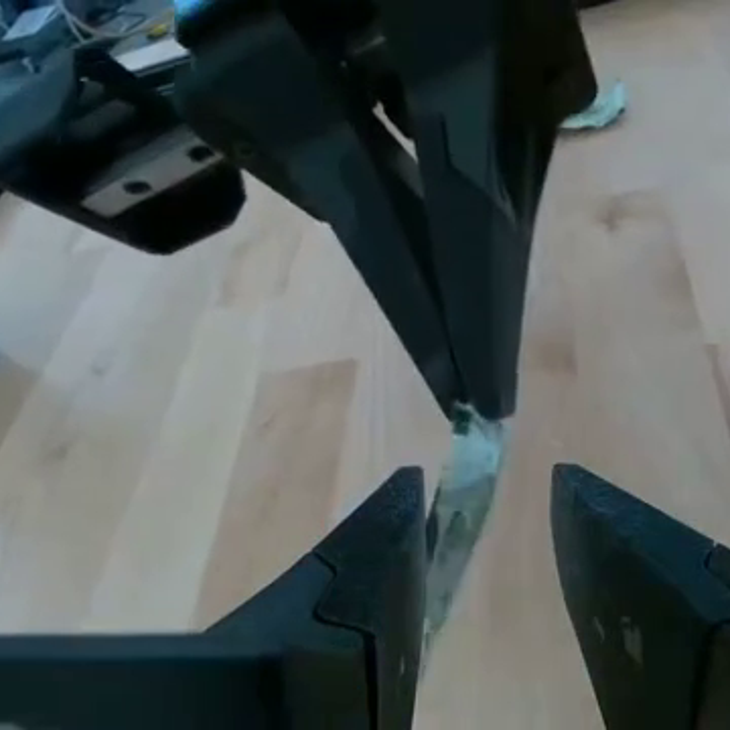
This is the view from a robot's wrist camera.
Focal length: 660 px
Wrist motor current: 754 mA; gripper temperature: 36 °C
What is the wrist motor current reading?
754 mA
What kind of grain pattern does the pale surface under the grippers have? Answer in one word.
Wood
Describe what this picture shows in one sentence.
A dark robot gripper holds a thin, crinkled, pale green strip above a light tabletop, while the two open jaws of another gripper reach in from the bottom of the view.
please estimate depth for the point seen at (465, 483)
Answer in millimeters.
107 mm
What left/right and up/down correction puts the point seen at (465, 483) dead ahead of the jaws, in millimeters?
left: 3 mm; up: 2 mm
